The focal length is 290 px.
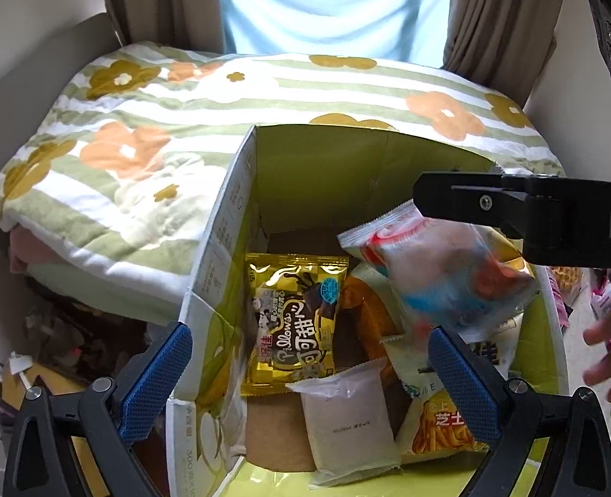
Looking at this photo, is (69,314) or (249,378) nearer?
(249,378)

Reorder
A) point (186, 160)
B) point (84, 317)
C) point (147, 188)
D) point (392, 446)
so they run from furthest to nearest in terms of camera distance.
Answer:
point (84, 317) → point (186, 160) → point (147, 188) → point (392, 446)

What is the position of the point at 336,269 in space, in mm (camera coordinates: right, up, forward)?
(27, -18, 246)

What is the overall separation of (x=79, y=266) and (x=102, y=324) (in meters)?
0.476

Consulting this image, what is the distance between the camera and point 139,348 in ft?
2.594

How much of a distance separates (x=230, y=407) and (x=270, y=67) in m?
1.055

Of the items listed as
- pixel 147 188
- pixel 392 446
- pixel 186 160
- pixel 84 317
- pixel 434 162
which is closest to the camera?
pixel 392 446

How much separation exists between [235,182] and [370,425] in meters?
0.217

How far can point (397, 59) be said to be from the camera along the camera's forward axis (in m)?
1.195

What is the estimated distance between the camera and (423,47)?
111.1 centimetres

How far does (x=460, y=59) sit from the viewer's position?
0.988 meters

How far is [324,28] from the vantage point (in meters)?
1.091

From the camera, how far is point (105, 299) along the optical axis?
0.573 m

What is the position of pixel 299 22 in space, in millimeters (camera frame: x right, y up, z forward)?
(-34, 1092, 1069)

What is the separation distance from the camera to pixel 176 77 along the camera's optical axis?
87.3 cm

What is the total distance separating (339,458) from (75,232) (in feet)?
2.015

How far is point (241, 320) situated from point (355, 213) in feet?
0.549

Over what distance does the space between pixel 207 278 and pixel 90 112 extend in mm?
953

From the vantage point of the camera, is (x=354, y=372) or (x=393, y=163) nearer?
(x=354, y=372)

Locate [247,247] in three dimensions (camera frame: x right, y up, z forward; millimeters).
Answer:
(-52, 1, 251)

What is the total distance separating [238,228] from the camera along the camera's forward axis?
22.1cm

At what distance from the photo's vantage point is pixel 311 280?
0.243 m

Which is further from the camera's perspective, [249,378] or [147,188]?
[147,188]
